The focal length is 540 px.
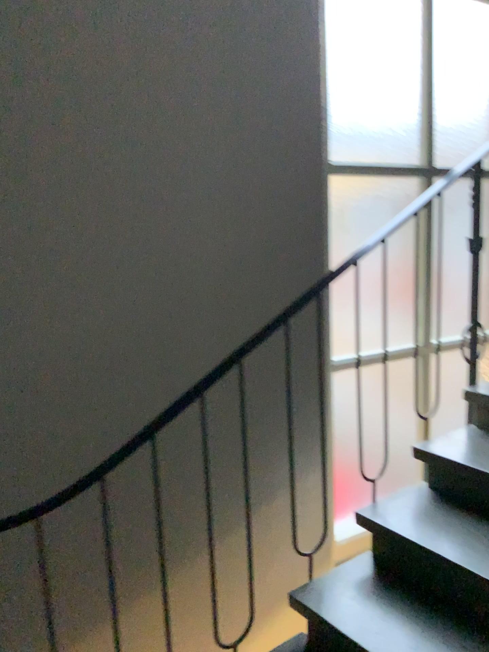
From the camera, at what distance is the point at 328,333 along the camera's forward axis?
7.72 ft

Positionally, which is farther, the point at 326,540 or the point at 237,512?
the point at 326,540

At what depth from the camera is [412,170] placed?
259cm

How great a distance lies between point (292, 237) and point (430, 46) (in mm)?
1303

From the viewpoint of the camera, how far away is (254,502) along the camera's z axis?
2066mm

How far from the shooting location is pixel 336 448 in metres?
2.58

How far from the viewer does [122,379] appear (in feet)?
5.65

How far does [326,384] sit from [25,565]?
1.25 metres

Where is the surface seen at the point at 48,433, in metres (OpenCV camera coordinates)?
(-0.58, 0.34, 1.62)

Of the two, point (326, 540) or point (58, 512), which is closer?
point (58, 512)

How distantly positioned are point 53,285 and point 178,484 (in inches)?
31.6

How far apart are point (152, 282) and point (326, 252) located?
840 millimetres

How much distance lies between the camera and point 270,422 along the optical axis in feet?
6.74

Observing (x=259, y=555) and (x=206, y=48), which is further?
(x=259, y=555)

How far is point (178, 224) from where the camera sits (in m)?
1.76

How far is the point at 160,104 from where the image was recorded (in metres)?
1.69

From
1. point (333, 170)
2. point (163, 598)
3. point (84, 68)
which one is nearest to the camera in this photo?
point (163, 598)

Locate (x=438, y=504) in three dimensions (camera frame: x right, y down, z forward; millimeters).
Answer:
(669, 637, 1872)

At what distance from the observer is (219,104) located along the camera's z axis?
179cm

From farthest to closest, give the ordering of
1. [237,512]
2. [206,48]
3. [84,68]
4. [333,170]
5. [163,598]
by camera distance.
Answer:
[333,170]
[237,512]
[206,48]
[84,68]
[163,598]

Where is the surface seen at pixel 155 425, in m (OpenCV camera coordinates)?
(-0.27, 0.33, 1.68)

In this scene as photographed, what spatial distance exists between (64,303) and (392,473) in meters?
1.82

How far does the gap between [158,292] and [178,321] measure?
4.7 inches
